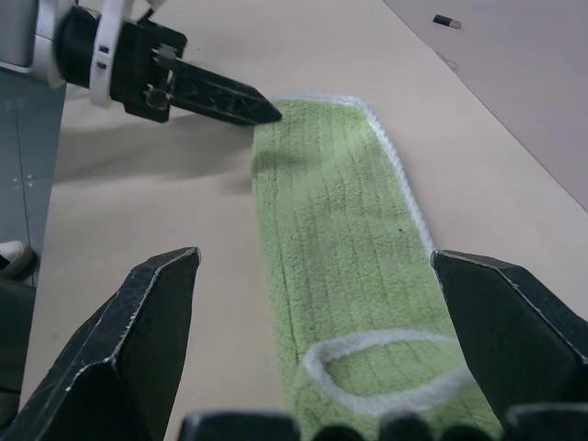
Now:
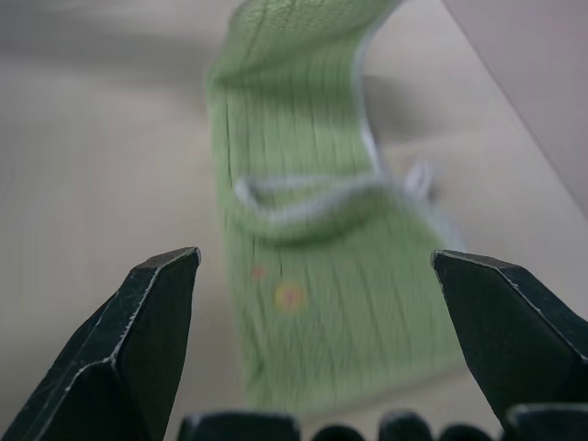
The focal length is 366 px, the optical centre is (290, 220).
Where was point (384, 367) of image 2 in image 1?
out of view
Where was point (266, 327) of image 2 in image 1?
out of view
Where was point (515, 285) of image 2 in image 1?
on the gripper
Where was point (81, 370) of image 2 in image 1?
on the gripper
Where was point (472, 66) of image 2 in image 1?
[541, 179]
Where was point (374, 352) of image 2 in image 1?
out of view
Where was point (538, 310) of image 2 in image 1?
on the gripper
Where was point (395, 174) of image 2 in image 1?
hidden
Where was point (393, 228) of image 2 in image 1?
hidden
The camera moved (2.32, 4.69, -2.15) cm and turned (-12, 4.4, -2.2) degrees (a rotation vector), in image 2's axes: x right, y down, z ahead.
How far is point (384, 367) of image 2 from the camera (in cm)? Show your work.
Match in image 1: out of view, so can't triangulate
Estimated depth ≈ 18.8 cm
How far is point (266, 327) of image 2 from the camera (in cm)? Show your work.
Match in image 1: out of view, so can't triangulate
Estimated depth ≈ 18.8 cm
